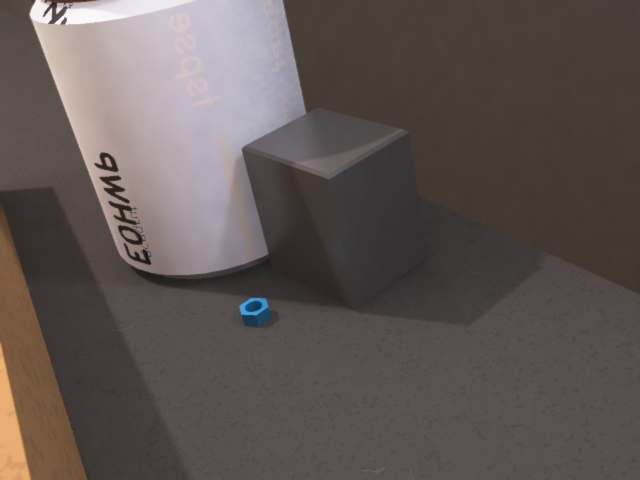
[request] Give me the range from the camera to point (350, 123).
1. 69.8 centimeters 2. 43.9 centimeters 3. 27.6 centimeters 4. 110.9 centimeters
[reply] 3
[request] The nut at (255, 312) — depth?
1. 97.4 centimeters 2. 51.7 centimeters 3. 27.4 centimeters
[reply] 3
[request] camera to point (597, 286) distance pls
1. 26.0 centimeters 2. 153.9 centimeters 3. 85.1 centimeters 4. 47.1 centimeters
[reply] 1
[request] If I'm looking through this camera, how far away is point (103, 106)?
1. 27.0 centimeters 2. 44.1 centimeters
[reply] 1
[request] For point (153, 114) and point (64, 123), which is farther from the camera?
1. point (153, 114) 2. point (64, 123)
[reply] 2
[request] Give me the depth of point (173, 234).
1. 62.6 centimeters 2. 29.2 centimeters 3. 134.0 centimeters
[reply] 2
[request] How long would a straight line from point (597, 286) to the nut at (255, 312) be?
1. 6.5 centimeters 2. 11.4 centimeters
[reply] 2
